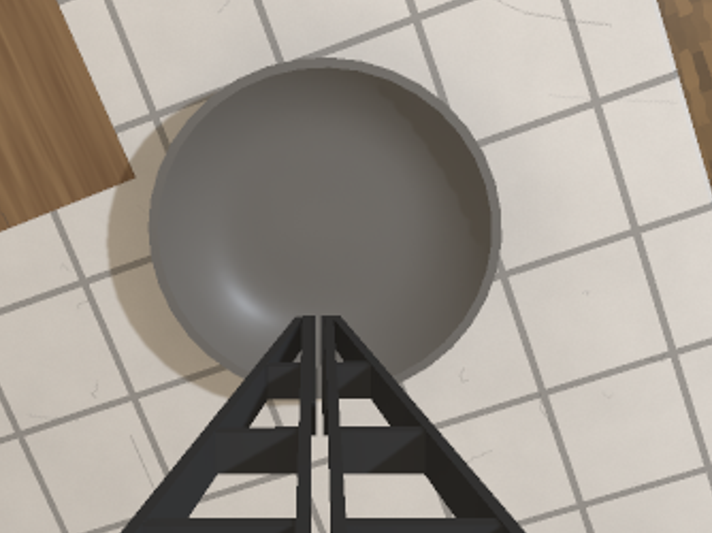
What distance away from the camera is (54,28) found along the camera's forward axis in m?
0.311

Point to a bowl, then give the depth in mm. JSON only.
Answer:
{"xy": [325, 216], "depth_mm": 326}

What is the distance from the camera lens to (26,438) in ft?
1.157

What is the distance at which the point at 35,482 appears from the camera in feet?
1.174

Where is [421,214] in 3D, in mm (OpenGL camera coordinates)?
(21, 17, -326)

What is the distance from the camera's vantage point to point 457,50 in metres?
0.315

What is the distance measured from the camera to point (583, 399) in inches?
13.79

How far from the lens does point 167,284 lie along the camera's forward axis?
0.314 metres

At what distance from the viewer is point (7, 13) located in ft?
1.013

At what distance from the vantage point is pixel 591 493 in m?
0.361

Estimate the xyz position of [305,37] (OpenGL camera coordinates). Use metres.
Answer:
(-0.016, 0.072, -0.313)
